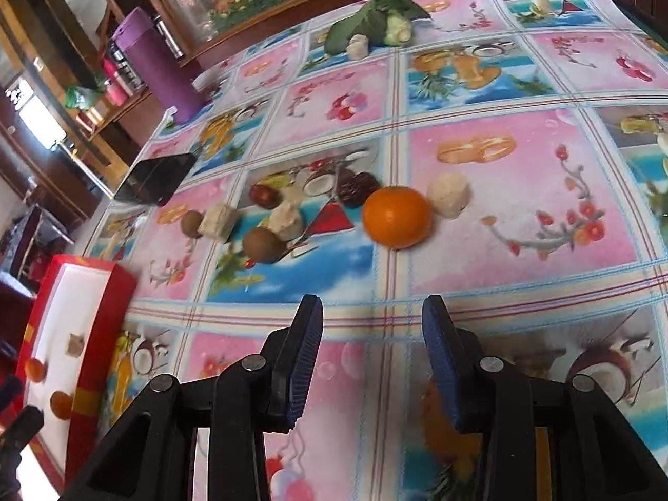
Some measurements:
Q1. To find the orange at (397, 218) in the image after spotting the purple flask at (144, 47), should I look left or right?
A1. Right.

Q2. If the arm drove the camera straight at either of the purple flask at (144, 47) or the orange at (397, 218) at the same speed, which would leave less time to stop before impact?
A2. The orange.

Q3. Suppose a haze effect is added that grows stronger toward the top of the picture; which of the purple flask at (144, 47) or the orange at (397, 218) looks hazier?
A3. The purple flask.

Q4. Suppose the orange at (397, 218) was accidentally set down in the purple flask at (144, 47)'s spot. To return it, should it go left or right in this view?
A4. Right.

